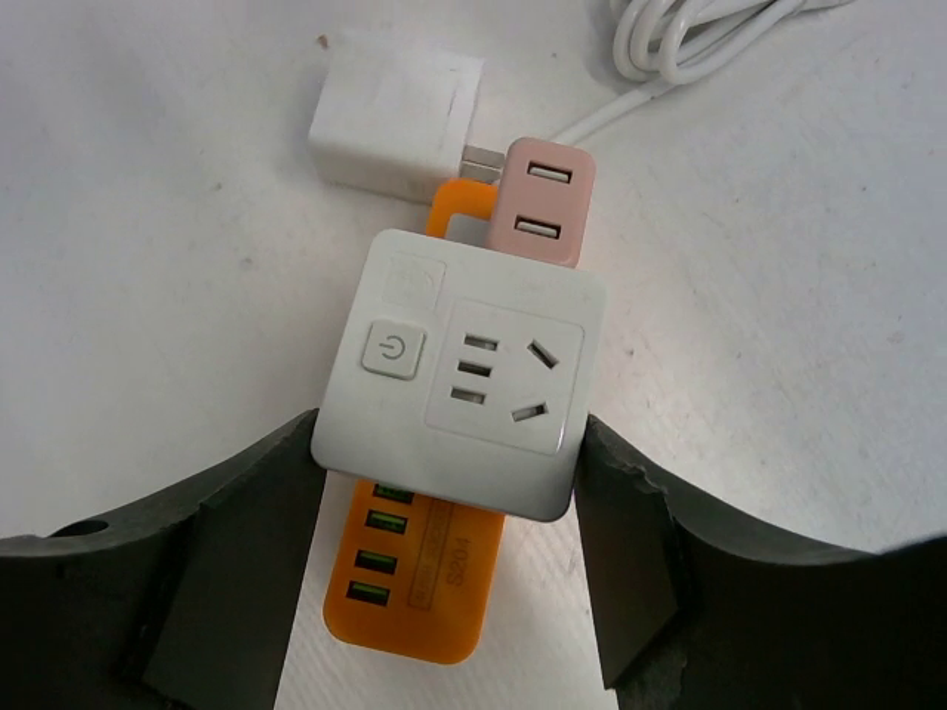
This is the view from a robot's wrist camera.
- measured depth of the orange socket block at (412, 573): 16cm
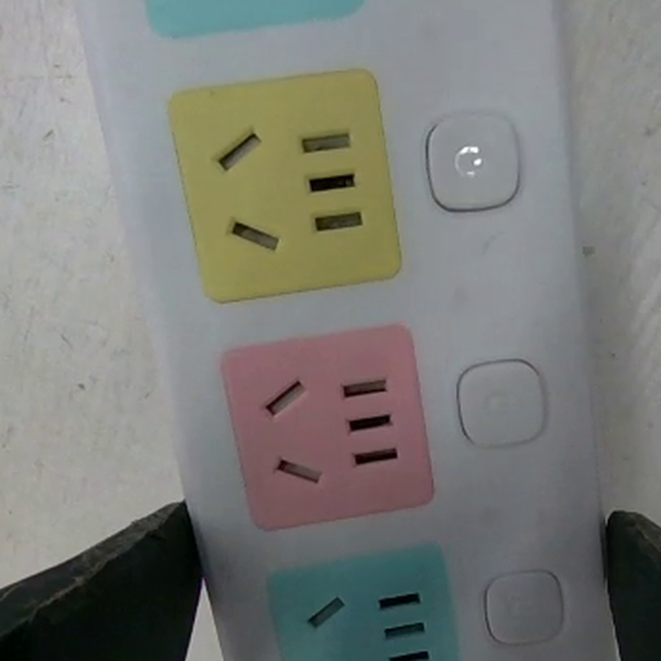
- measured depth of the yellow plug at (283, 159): 12cm
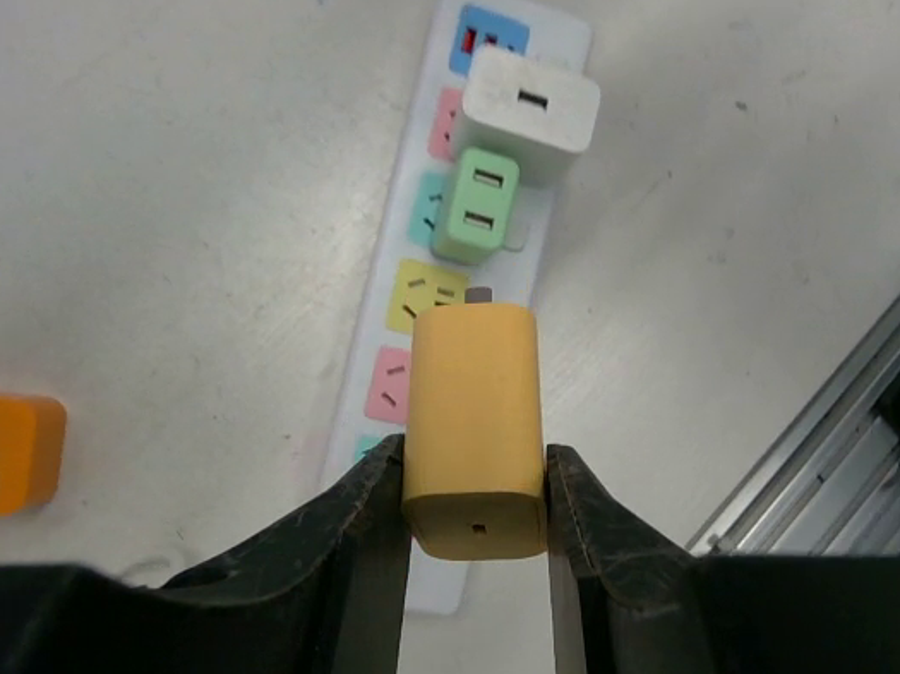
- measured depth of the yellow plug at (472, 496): 12cm
